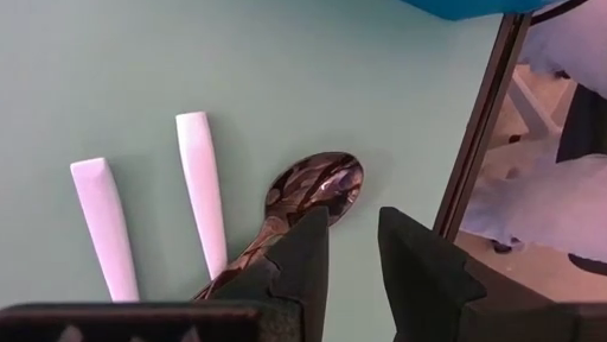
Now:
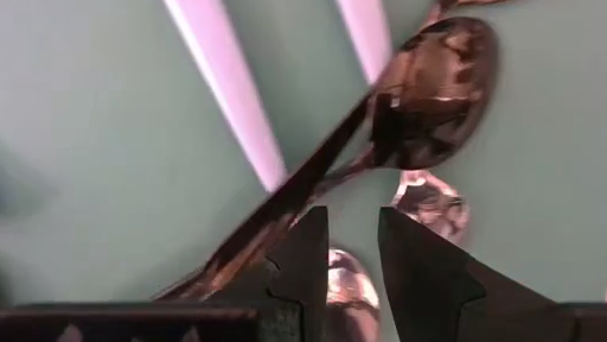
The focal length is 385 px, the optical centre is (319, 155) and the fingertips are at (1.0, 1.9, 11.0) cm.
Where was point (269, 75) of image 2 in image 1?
[146, 266]
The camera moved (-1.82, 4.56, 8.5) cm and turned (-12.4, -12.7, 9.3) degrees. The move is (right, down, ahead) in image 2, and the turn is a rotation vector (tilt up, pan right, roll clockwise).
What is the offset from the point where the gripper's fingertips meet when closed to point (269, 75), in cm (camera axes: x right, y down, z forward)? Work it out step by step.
Same point in image 1: (146, 266)
Lens distortion: small
Corrected for the turn = (146, 266) rotated by (12.4, 12.7, -9.3) degrees = (257, 193)
Shift in y = 193 - 75 = 118 px
Pixels from centre = 193 - 155 = 38 px
Depth = (focal length * move down - pixels from centre * move ahead) / shift = (385 * 4.56 - 38 * 8.5) / 118 = (1755.6 - 323) / 118 = 1432.6 / 118 = 12.1 cm
Right of the camera = (x - centre x) * depth / focal length = (269 - 319) * 12.1 / 385 = -1.6 cm
Down from the camera = (y - centre y) * depth / focal length = (75 - 155) * 12.1 / 385 = -2.5 cm
From the fingertips = (right, down, depth) - fingertips = (-1.6, -2.5, 12.1) - (1.0, 1.9, 11.0) = (-2.6, -4.4, 1.1) cm
If I closed now, would that point be between the fingertips? no
